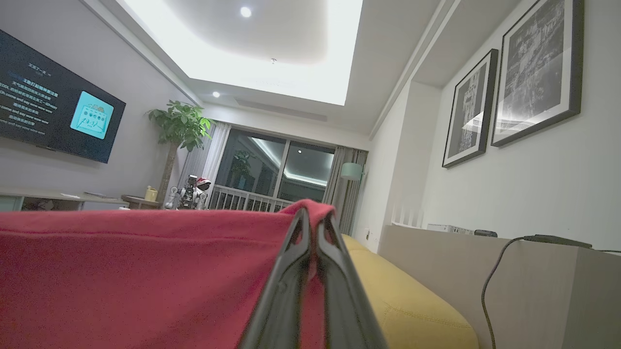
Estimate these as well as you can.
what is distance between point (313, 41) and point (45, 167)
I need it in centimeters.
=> They're about 276.1 centimeters apart.
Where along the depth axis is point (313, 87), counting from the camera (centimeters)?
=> That's 310.5 centimeters.
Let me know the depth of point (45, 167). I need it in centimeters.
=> 205.7 centimeters, roughly.
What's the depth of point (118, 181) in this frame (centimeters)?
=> Approximately 287.1 centimeters.
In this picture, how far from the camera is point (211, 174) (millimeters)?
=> 4186 millimeters or so.
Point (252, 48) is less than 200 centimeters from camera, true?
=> No.
